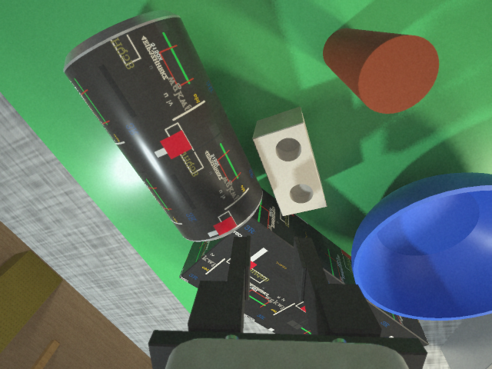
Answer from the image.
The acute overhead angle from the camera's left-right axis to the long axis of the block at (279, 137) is 69 degrees.
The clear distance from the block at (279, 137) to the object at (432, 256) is 3 cm.
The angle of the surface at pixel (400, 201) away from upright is 7 degrees.
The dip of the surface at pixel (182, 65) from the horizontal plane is 64 degrees.
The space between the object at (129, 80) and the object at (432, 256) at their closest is 7 cm.
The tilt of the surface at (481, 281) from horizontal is 65 degrees.
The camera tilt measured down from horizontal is 57 degrees.
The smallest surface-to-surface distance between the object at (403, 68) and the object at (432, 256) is 7 cm.
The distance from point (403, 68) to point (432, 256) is 20 cm.
